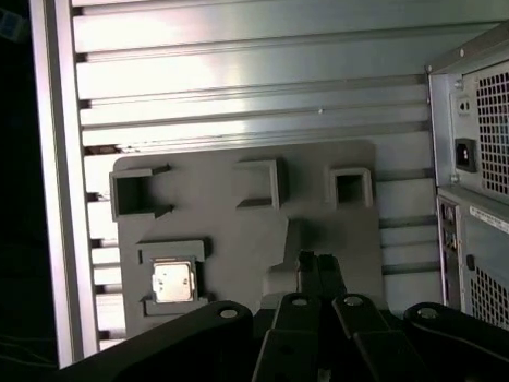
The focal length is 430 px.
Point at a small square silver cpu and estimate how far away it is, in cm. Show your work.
Pixel: (173, 276)
Edges: (152, 281), (194, 281)
Apparent span = 194 - 152 = 42 px
Physical span: about 3.4 cm
Distance = focal length * physical span / apparent span = 430 * 3.4 / 42 = 34.8 cm
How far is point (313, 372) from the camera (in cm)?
8.0
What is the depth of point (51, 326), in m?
1.231
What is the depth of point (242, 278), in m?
0.360
